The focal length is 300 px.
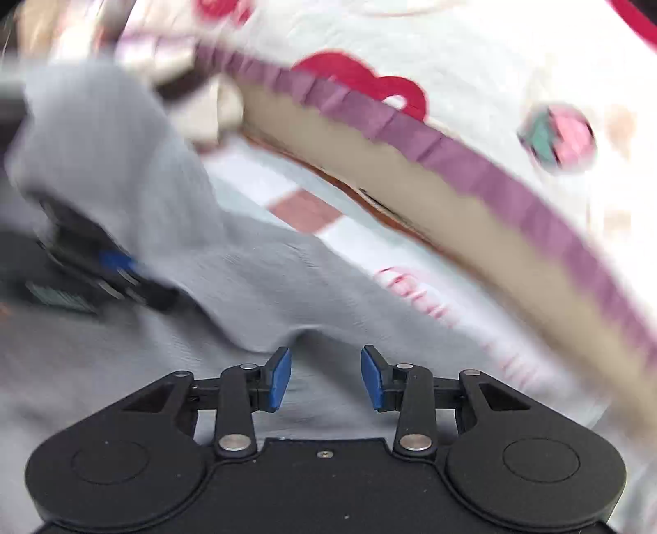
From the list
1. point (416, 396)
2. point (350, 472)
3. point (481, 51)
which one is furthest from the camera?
point (481, 51)

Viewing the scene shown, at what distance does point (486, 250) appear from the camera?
12.64 inches

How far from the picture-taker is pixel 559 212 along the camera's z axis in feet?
0.77

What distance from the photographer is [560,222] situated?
237 mm

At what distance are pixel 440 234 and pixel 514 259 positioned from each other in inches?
3.89

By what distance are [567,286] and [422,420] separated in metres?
0.33

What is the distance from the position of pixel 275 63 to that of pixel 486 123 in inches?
11.85

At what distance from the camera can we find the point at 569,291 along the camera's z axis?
262mm

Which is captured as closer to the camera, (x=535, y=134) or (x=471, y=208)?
(x=535, y=134)

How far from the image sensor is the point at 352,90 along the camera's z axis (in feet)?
1.02

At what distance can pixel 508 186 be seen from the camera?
0.26m

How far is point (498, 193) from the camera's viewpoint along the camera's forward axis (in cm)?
27.4

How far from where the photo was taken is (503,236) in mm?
295

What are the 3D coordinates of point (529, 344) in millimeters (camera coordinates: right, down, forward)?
(236, 68, 280)

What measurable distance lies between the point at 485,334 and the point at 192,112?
468 mm

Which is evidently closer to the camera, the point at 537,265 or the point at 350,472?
the point at 350,472

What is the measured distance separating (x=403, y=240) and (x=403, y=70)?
199mm

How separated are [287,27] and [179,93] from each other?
0.575ft

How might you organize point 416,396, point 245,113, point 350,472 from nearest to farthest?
point 350,472 → point 416,396 → point 245,113

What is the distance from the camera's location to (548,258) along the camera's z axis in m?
0.27

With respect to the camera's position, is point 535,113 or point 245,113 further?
point 245,113

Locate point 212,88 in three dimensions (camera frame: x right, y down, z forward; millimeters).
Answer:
(-161, -288, 356)

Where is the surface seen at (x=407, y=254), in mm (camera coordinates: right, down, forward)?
(97, -33, 329)
